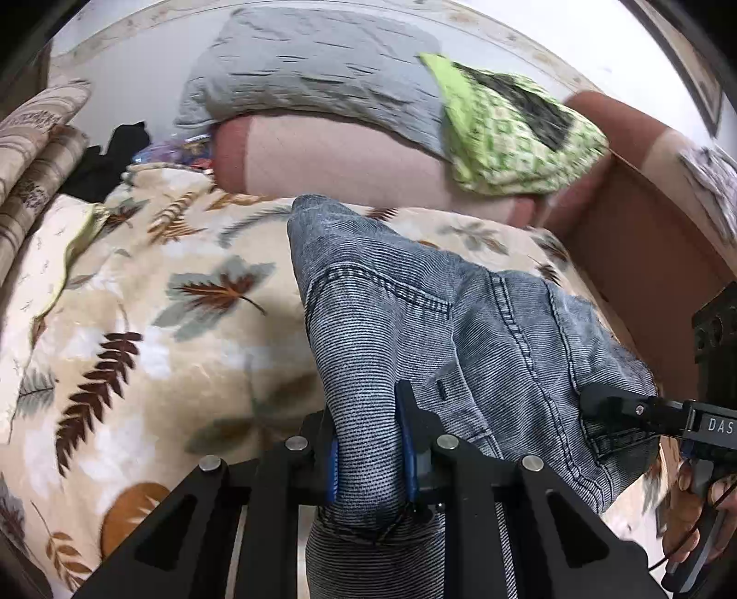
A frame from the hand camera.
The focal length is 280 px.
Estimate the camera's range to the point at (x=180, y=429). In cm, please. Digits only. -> 20.0
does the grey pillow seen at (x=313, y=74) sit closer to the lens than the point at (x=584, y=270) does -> yes
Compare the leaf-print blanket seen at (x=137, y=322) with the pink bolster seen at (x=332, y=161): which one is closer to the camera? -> leaf-print blanket
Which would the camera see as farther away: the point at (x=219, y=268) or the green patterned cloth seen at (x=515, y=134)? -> green patterned cloth seen at (x=515, y=134)
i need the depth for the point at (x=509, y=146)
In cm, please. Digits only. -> 44.5
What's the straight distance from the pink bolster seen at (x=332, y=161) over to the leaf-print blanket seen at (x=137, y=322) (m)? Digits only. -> 0.454
